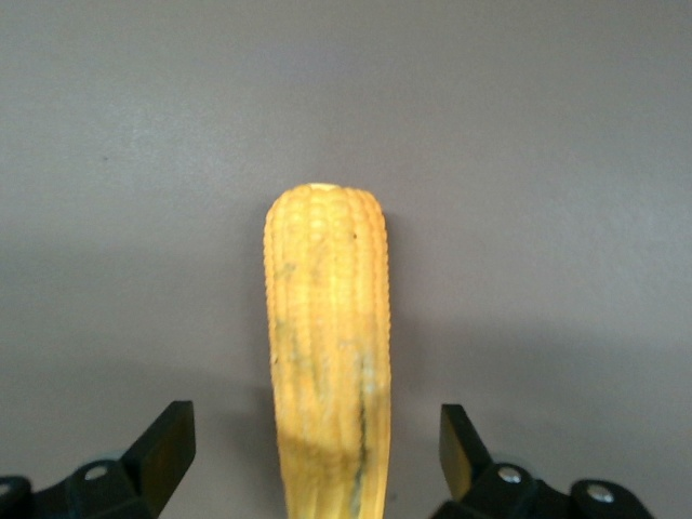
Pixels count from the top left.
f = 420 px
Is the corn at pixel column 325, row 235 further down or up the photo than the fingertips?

up

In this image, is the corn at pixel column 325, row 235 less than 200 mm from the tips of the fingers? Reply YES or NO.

YES

